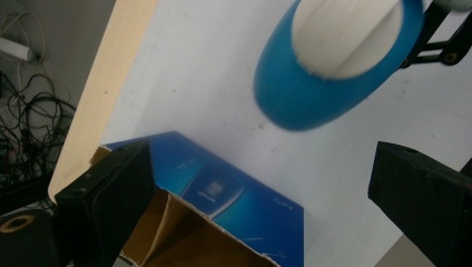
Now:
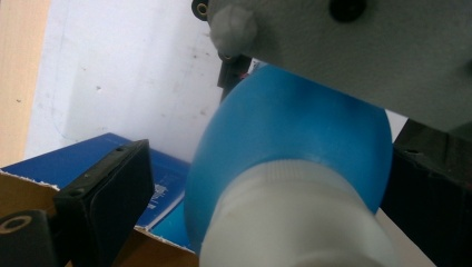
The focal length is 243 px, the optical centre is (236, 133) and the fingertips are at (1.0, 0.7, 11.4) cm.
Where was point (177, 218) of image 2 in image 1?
[234, 214]
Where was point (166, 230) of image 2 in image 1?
[225, 222]
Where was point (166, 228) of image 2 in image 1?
[225, 220]
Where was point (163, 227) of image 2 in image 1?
[222, 219]
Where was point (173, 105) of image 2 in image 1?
[235, 115]
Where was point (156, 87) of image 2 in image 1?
[223, 97]
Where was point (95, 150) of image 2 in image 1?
[159, 145]
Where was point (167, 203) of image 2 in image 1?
[225, 199]
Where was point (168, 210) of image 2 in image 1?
[226, 206]
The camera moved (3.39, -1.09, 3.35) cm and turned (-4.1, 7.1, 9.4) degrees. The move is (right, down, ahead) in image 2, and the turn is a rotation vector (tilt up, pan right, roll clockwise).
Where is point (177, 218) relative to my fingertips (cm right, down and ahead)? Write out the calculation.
Same point in image 1: (234, 214)
Lens distortion: small
Corrected for the turn = (234, 214) rotated by (4.1, -7.1, -9.4) degrees = (216, 197)
Parallax in x = 216 - 177 = 39 px
Pixels from centre = 216 - 236 = -20 px
Depth = (focal length * move right - pixels from centre * move ahead) / parallax = (243 * 3.39 - (-20) * 3.35) / 39 = (823.77 - (-67)) / 39 = 890.77 / 39 = 22.8 cm
Right of the camera = (x - centre x) * depth / focal length = (177 - 236) * 22.8 / 243 = -5.5 cm
Down from the camera = (y - centre y) * depth / focal length = (218 - 133) * 22.8 / 243 = 8.0 cm
Offset = (right, down, depth) - fingertips = (-5.5, 8.0, 22.8) - (1.0, 0.7, 11.4) = (-6.5, 7.3, 11.4) cm
Between the fingers? no
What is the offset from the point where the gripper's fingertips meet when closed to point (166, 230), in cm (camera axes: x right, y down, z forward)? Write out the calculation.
Same point in image 1: (225, 222)
Lens distortion: small
Corrected for the turn = (225, 222) rotated by (4.1, -7.1, -9.4) degrees = (208, 207)
Parallax in x = 208 - 166 = 42 px
Pixels from centre = 208 - 236 = -28 px
Depth = (focal length * move right - pixels from centre * move ahead) / parallax = (243 * 3.39 - (-28) * 3.35) / 42 = (823.77 - (-93.8)) / 42 = 917.57 / 42 = 21.8 cm
Right of the camera = (x - centre x) * depth / focal length = (166 - 236) * 21.8 / 243 = -6.3 cm
Down from the camera = (y - centre y) * depth / focal length = (230 - 133) * 21.8 / 243 = 8.7 cm
Offset = (right, down, depth) - fingertips = (-6.3, 8.7, 21.8) - (1.0, 0.7, 11.4) = (-7.3, 8.0, 10.4) cm
Between the fingers? no
